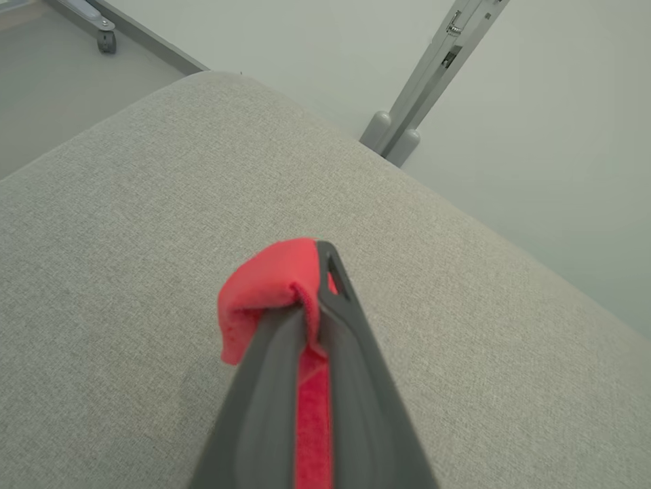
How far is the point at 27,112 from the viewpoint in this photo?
0.660 metres

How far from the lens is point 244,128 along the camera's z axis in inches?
13.16

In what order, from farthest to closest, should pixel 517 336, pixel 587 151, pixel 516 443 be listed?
pixel 587 151 → pixel 517 336 → pixel 516 443

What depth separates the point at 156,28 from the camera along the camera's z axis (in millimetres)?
743

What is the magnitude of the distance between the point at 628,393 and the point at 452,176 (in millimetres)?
452

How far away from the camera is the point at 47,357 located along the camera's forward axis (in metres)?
0.195

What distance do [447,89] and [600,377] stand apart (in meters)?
0.459

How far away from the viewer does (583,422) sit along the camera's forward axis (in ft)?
0.886

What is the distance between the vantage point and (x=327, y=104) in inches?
26.35

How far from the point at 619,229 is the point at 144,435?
2.447ft

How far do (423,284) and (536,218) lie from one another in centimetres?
47.9

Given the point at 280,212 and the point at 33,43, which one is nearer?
the point at 280,212

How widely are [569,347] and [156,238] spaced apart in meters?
0.366

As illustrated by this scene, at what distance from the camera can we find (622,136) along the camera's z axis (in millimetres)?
492

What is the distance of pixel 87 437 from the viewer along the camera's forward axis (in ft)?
0.597

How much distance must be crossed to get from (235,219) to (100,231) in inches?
4.11

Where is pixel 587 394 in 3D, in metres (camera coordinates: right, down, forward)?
(0.219, 0.126, 0.285)

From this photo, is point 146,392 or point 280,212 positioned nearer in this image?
point 146,392

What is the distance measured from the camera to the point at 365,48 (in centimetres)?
55.9

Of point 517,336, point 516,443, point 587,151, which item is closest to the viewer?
point 516,443

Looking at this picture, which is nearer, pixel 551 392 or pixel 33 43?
pixel 551 392

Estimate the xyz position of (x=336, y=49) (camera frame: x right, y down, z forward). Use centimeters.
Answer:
(2.1, -35.1, 58.2)

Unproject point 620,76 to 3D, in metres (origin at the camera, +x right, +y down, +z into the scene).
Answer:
(0.398, -0.226, 0.444)
